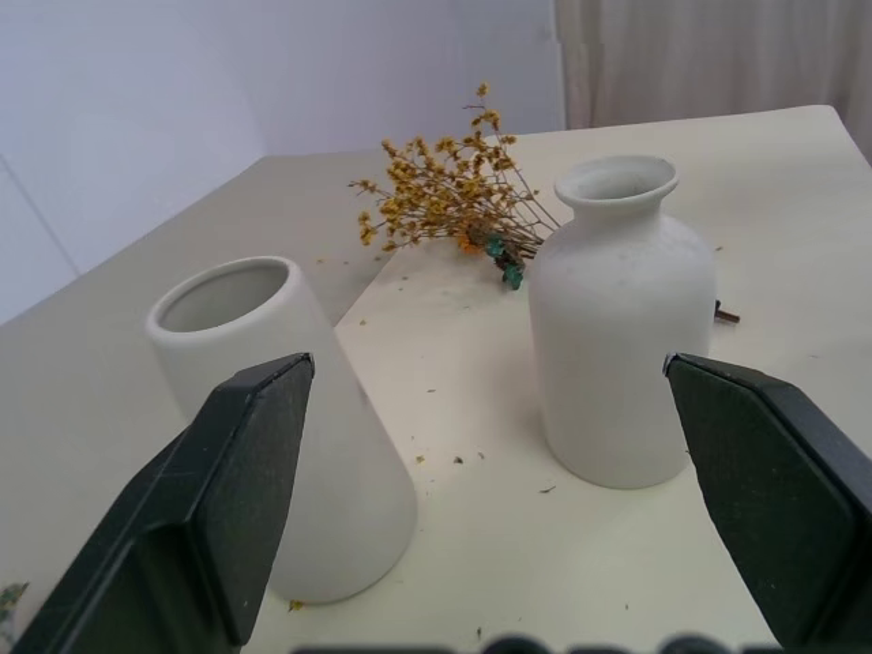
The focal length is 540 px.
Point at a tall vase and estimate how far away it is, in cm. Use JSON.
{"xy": [621, 278], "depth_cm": 20.2}
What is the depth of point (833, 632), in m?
0.064
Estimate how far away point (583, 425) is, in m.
0.241
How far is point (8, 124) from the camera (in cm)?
54.2
